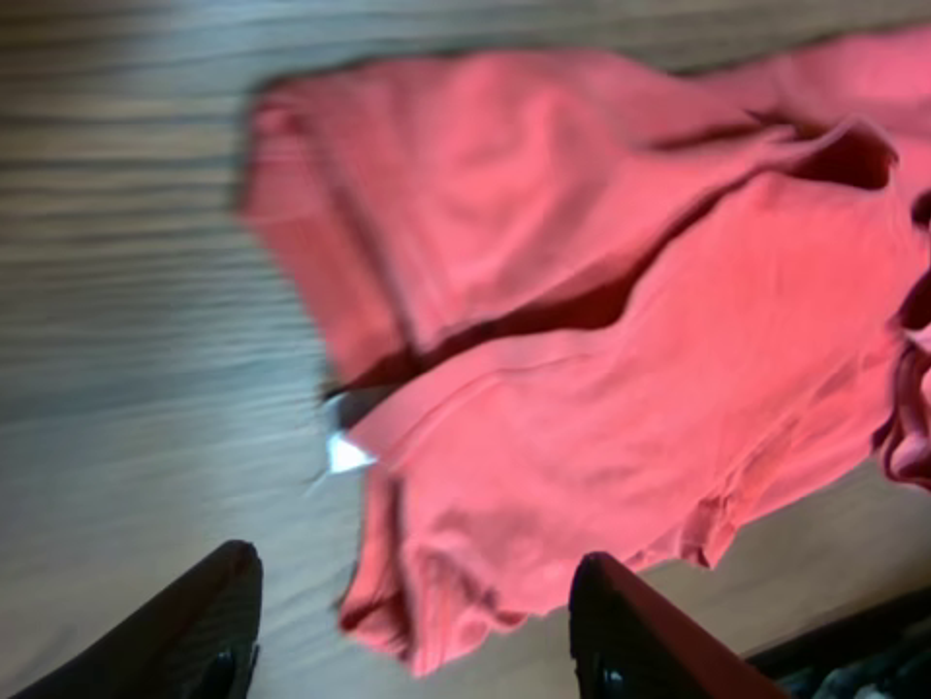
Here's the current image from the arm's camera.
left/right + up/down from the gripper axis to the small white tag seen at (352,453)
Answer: It's 2.2cm left and 5.0cm down.
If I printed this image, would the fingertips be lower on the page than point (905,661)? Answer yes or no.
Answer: No.
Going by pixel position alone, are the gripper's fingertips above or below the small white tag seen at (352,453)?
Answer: The gripper's fingertips appear below the small white tag seen at (352,453) in the image.
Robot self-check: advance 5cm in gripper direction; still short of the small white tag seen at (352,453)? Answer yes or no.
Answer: yes
